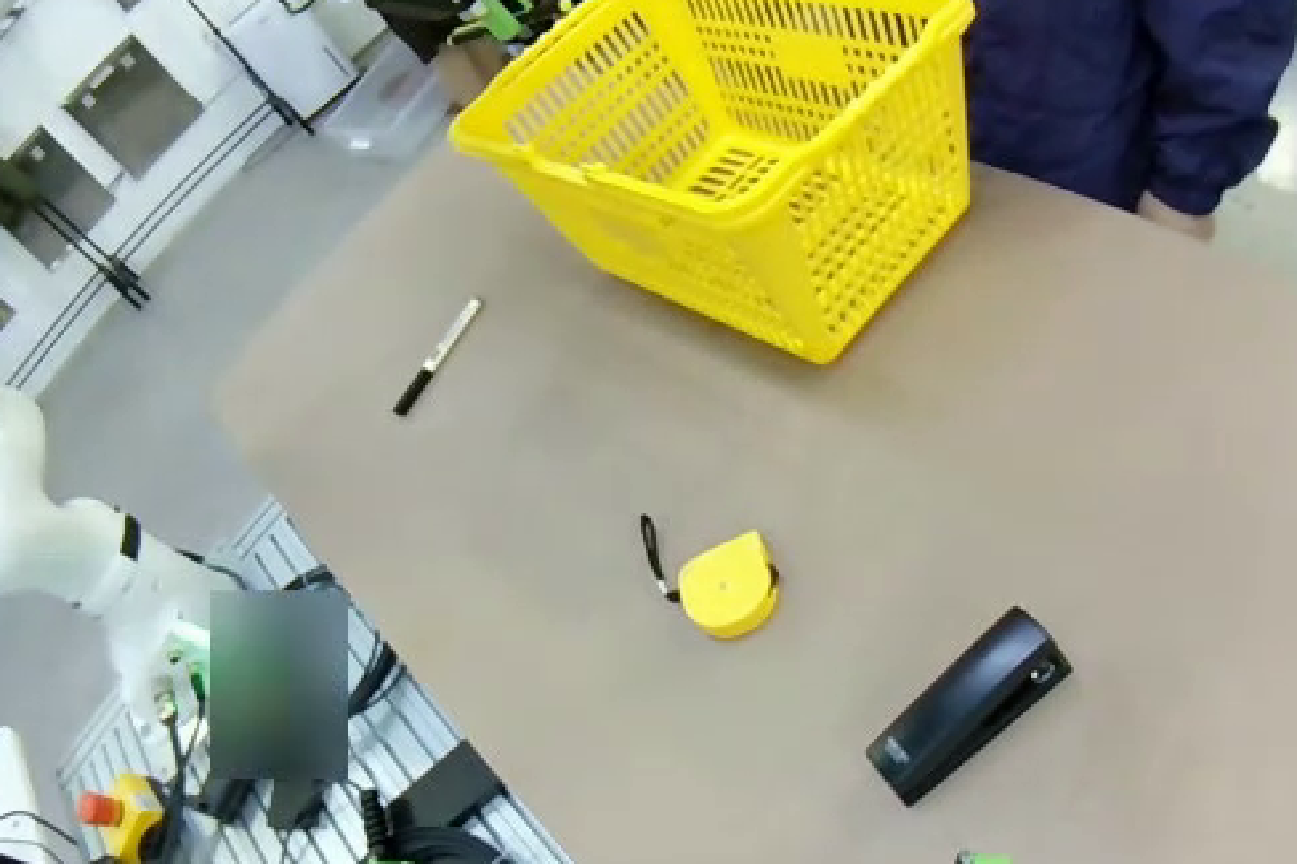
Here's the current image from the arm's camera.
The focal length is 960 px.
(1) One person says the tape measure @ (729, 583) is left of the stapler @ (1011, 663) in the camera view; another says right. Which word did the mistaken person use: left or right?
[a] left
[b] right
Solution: [b]
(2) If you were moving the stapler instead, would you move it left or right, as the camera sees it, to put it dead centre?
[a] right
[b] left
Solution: [b]
